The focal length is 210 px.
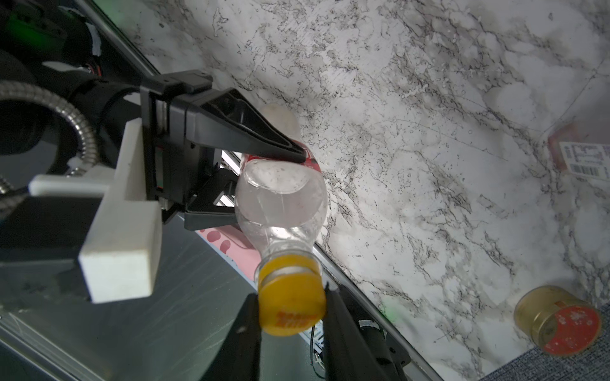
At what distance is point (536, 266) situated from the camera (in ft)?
1.156

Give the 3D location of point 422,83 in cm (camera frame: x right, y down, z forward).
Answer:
(17.0, -12.8, 28.8)

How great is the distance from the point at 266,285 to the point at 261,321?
0.47 inches

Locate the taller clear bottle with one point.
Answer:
(280, 194)

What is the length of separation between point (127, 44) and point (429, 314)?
1.988 ft

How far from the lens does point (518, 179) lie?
318 millimetres

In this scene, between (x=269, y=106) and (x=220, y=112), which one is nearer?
(x=220, y=112)

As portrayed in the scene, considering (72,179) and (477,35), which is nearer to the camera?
(72,179)

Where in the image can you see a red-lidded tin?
[558,319]

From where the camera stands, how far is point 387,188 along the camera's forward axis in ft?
1.059

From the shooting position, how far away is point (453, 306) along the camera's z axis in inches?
14.66

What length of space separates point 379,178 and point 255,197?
24.8cm

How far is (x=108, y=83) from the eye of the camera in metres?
0.151

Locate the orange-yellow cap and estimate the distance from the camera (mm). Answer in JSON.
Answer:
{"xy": [289, 297], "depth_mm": 78}

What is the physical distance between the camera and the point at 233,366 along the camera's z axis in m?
0.059

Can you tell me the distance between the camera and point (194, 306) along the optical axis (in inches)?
14.83

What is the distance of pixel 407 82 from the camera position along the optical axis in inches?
11.33

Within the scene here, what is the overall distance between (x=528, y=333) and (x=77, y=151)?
2.047ft

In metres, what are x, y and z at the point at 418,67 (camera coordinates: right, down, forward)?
(0.162, -0.145, 0.284)

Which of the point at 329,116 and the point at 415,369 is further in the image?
the point at 415,369
